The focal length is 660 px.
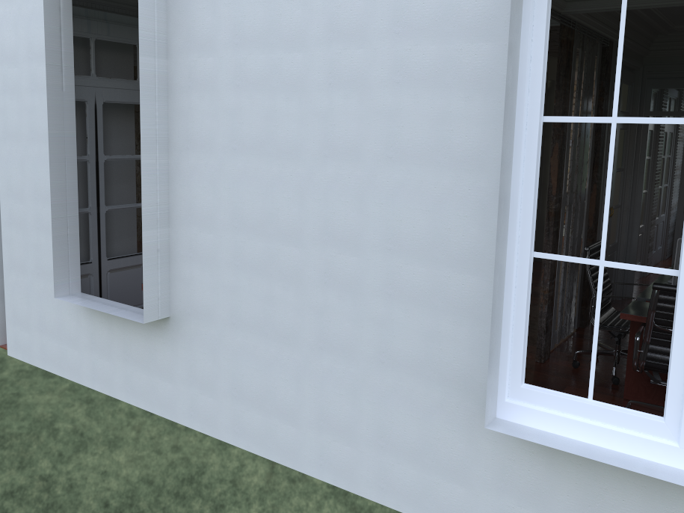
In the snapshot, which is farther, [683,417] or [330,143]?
[330,143]

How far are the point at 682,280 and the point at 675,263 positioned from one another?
2383 mm

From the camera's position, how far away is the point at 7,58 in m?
4.89

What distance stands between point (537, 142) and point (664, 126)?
7432 millimetres

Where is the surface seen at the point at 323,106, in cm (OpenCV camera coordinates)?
(-9, -76, 332)

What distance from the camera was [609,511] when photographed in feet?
9.17

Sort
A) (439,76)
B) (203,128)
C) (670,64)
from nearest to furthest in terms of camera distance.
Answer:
(439,76)
(203,128)
(670,64)

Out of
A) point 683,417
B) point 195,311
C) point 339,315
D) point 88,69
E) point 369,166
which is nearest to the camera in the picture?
point 683,417

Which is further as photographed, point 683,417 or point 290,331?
point 290,331

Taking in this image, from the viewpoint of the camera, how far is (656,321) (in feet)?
13.5

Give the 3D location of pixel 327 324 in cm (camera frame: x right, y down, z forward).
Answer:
(-8, 36, 351)

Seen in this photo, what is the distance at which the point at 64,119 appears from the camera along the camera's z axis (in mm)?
4451

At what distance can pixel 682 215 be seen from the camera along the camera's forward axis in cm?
741

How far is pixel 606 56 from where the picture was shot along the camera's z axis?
241 inches

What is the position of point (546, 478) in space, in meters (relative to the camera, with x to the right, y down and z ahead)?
(0.89, 0.96, 2.93)

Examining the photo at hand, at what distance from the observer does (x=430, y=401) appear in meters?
3.21

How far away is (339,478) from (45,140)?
3.15 meters

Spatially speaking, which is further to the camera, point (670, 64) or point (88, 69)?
point (670, 64)

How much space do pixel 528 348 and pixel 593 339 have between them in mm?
3420

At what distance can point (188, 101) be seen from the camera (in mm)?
3869

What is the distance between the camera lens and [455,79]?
114 inches

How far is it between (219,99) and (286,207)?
2.51 feet

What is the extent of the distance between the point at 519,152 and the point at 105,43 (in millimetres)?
4462
